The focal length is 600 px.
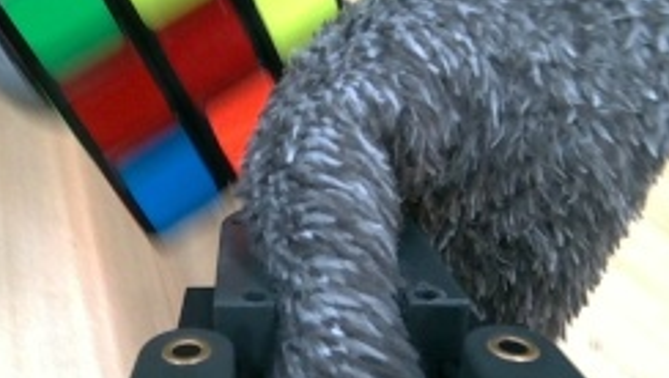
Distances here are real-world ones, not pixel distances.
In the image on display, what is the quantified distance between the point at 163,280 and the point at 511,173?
14.5 centimetres

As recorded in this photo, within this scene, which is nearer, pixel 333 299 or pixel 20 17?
pixel 333 299

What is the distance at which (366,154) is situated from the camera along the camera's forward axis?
85mm

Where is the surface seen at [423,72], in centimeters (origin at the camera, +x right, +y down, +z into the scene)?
(1.3, -1.7, 9.1)

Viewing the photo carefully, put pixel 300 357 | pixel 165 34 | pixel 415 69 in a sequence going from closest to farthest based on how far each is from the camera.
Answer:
pixel 300 357
pixel 415 69
pixel 165 34

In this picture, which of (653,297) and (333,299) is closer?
(333,299)

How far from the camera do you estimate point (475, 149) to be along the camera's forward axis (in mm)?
95

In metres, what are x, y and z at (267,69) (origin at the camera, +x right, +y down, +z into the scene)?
(-0.015, -0.026, 0.129)

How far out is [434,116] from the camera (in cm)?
9.1

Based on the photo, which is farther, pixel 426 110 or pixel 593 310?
pixel 593 310

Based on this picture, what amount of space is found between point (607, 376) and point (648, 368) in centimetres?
1.4

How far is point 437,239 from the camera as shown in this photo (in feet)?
0.33

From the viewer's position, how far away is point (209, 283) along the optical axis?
0.679 feet

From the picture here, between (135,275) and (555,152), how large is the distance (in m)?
0.16

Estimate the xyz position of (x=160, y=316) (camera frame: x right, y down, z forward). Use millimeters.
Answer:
(-60, 44, 197)

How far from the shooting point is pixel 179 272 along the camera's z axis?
20.9cm

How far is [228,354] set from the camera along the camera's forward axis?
6.7 centimetres

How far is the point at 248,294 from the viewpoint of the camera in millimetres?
78

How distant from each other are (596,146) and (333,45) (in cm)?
4.3

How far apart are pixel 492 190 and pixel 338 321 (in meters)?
0.04

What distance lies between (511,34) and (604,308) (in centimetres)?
14.4

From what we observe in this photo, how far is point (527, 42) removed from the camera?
0.311 ft

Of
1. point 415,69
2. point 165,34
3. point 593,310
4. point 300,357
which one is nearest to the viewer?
point 300,357
